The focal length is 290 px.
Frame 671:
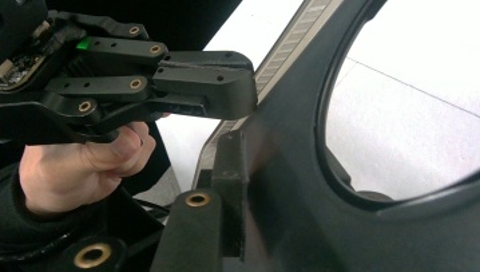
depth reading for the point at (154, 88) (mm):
122
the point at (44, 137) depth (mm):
133
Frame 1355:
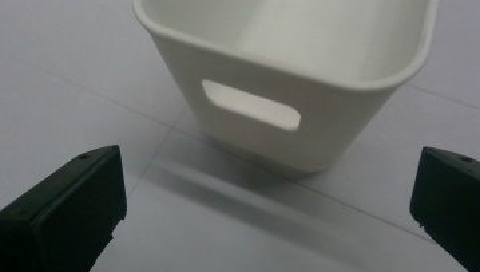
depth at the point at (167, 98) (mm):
199
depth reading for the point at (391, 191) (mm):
165
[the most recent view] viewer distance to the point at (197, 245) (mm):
157
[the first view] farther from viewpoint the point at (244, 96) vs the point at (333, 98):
point at (333, 98)
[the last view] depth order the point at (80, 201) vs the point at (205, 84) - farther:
point at (205, 84)
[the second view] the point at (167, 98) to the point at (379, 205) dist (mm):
147
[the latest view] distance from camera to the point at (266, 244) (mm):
155
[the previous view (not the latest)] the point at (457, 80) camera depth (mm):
167
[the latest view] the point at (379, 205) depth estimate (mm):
162
